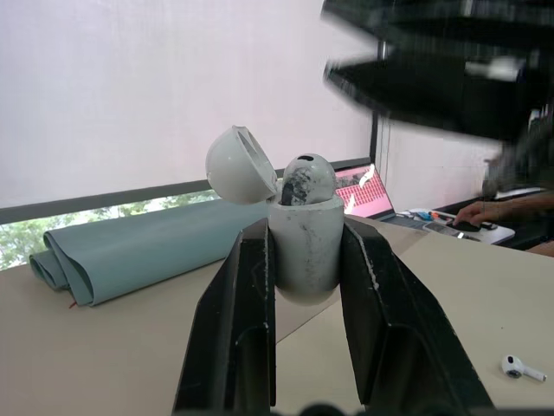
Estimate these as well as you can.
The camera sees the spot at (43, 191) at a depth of 25.1 in.
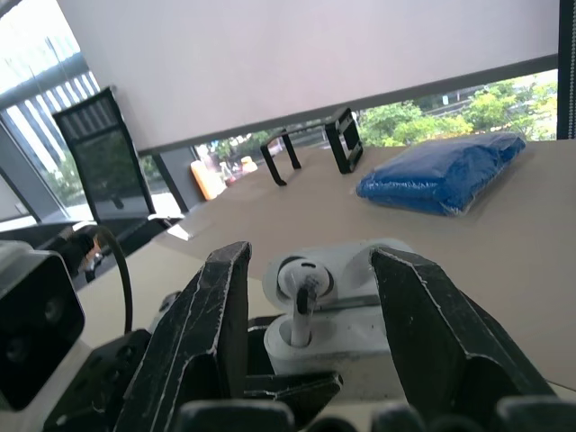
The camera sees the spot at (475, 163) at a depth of 16.1 in.
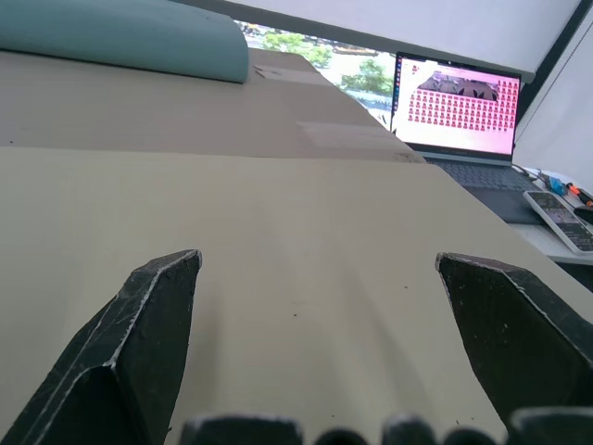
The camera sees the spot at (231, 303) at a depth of 5.8 in.
